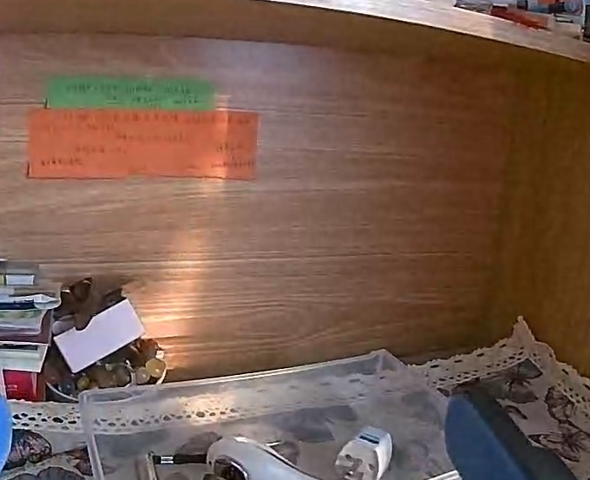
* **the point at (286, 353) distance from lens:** 556 mm
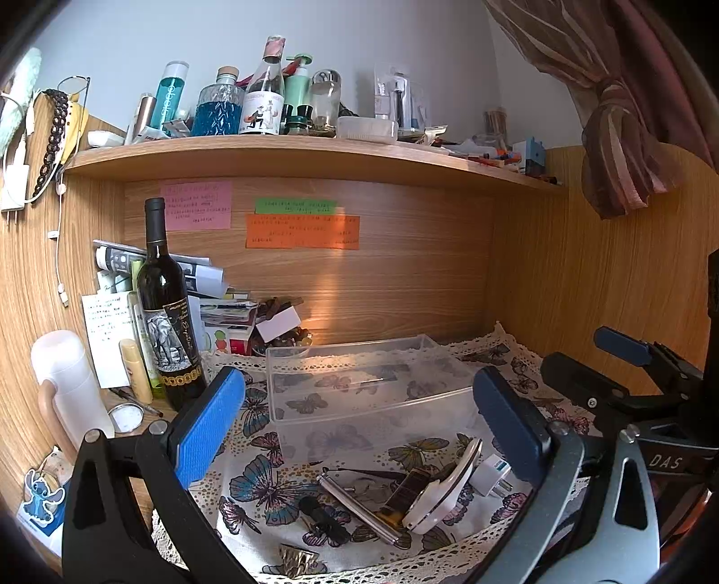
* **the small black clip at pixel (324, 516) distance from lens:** 186 mm
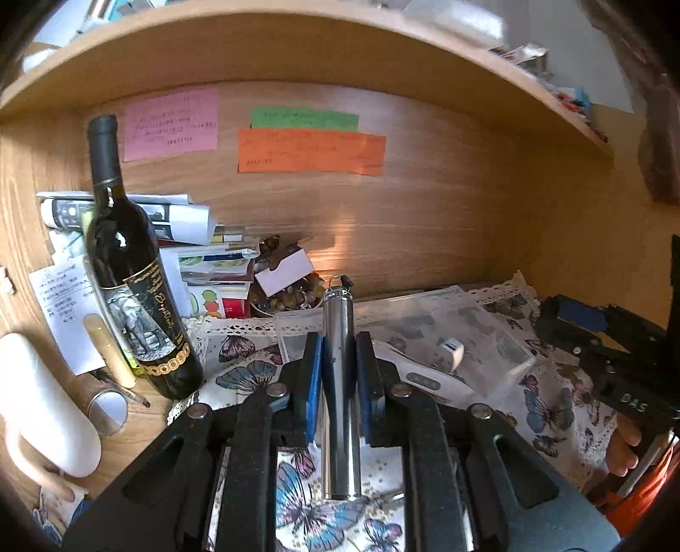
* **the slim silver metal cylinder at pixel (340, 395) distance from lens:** 101 mm
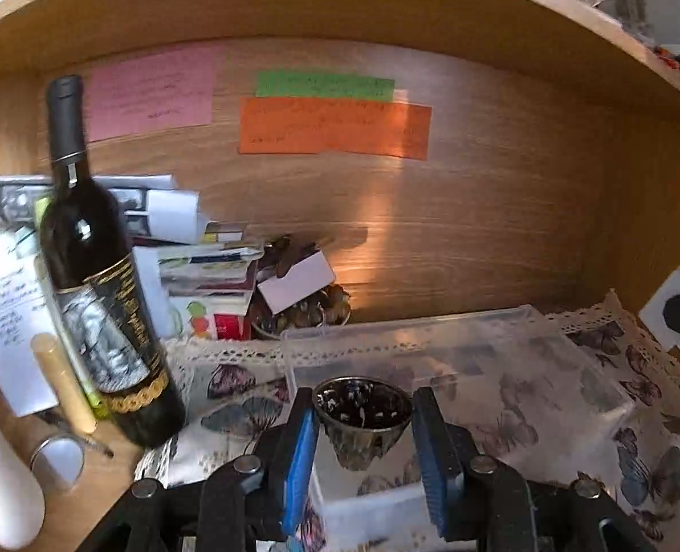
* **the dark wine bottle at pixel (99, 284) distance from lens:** 182 mm
